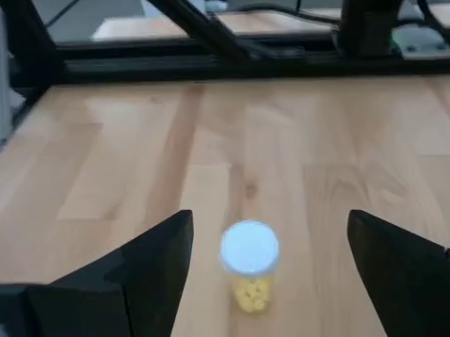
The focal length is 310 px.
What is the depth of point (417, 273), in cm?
7.0
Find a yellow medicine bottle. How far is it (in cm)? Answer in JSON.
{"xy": [250, 242], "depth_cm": 13.6}
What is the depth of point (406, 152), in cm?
24.9
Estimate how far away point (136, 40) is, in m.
0.367
